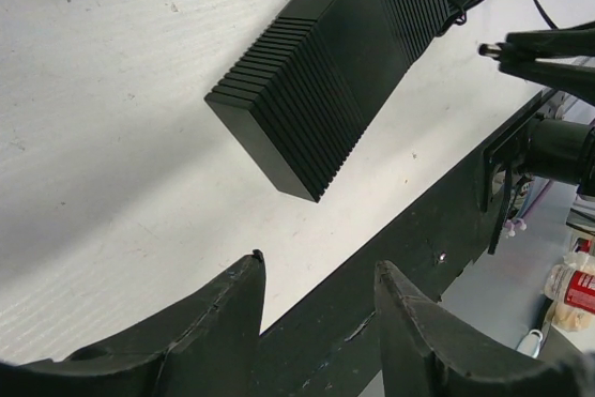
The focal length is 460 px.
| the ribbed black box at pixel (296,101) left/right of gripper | Left |
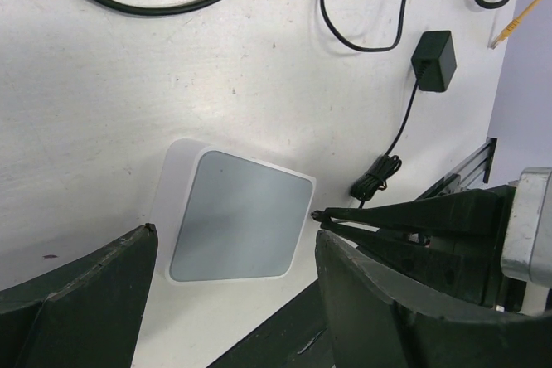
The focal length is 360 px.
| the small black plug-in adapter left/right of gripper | Right |
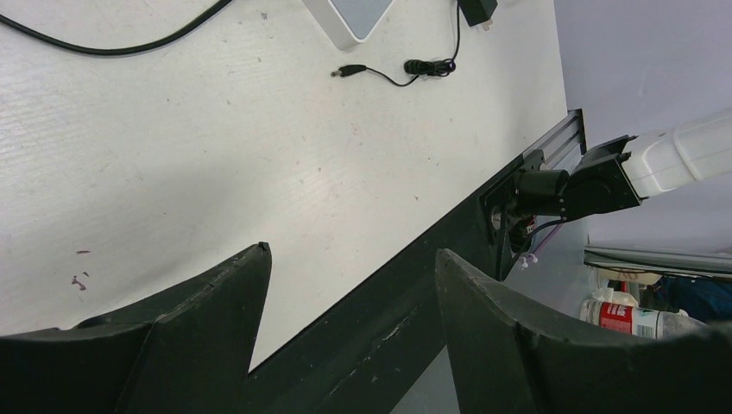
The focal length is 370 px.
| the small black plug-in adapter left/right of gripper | Right |
